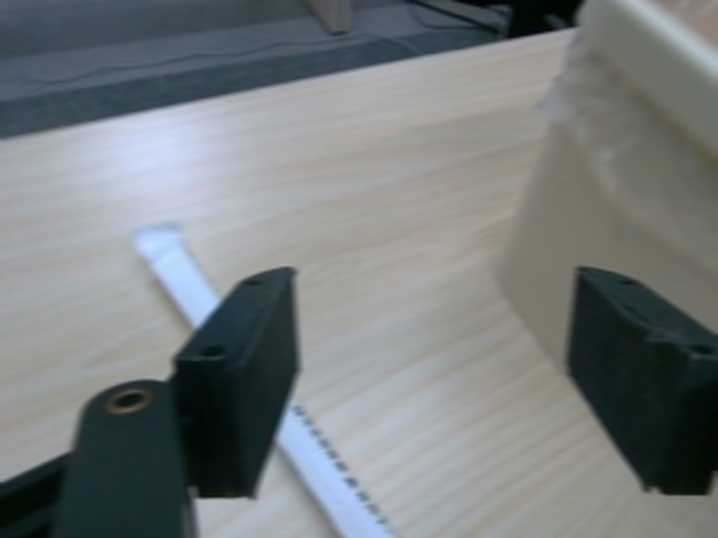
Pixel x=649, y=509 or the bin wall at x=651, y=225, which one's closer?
the bin wall at x=651, y=225
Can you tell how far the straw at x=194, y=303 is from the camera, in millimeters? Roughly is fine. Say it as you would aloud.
two hundred forty-five millimetres
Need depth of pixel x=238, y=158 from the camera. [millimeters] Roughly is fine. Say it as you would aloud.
three hundred ten millimetres
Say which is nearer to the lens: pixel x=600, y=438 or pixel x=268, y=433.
pixel x=268, y=433
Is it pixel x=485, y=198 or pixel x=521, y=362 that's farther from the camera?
pixel x=485, y=198
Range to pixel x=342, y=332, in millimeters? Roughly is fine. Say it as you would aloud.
two hundred forty millimetres
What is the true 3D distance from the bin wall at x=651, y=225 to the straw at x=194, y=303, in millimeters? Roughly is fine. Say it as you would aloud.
two hundred one millimetres
